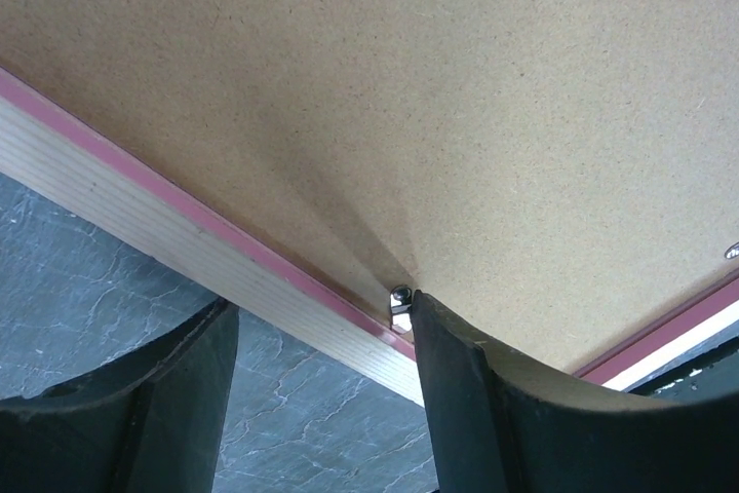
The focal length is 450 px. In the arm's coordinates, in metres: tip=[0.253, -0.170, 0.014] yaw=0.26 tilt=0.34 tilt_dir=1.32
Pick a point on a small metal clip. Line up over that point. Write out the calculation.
Small metal clip: at (401, 293)
Going straight down, the gripper lands at: (325, 303)
Gap right in the image ≈ 0.026 m
Gap up in the image ≈ 0.001 m
Image right, in the arm's axes = (cos(yaw), sin(yaw)) = (cos(0.26), sin(0.26)) = (0.966, 0.257)
Image up, in the arm's axes = (-sin(yaw), cos(yaw)) = (-0.257, 0.966)
Move = gap right × image right + gap up × image up = 0.026 × (0.966, 0.257) + 0.001 × (-0.257, 0.966) = (0.025, 0.008) m
New position = tip + move = (0.253, -0.170) + (0.025, 0.008) = (0.278, -0.162) m
Length of the move = √(0.025² + 0.008²) = 0.026 m
Lined up to begin with (within 0.02 m)? 0.026 ≥ 0.02, so no
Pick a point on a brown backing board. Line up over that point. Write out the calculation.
Brown backing board: at (485, 151)
Going straight down, the gripper lands at: (325, 303)
Gap right in the image ≈ 0.045 m
Gap up in the image ≈ 0.052 m
Image right, in the arm's axes = (cos(yaw), sin(yaw)) = (cos(0.26), sin(0.26)) = (0.966, 0.257)
Image up, in the arm's axes = (-sin(yaw), cos(yaw)) = (-0.257, 0.966)
Move = gap right × image right + gap up × image up = 0.045 × (0.966, 0.257) + 0.052 × (-0.257, 0.966) = (0.030, 0.062) m
New position = tip + move = (0.253, -0.170) + (0.030, 0.062) = (0.283, -0.108) m
Length of the move = √(0.030² + 0.062²) = 0.069 m
Lined up to begin with (within 0.02 m)? 0.069 ≥ 0.02, so no
